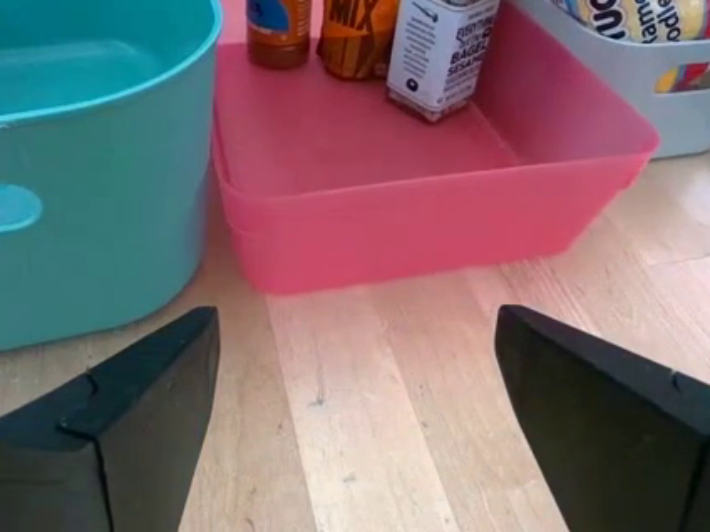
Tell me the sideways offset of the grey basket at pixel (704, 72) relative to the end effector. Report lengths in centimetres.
19.2cm right

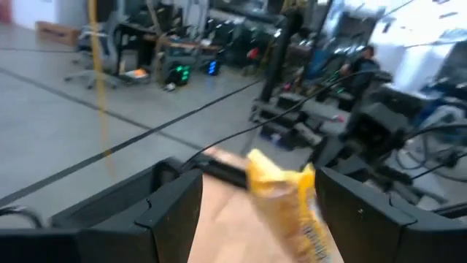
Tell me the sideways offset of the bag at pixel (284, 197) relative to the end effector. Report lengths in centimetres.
4.0cm right

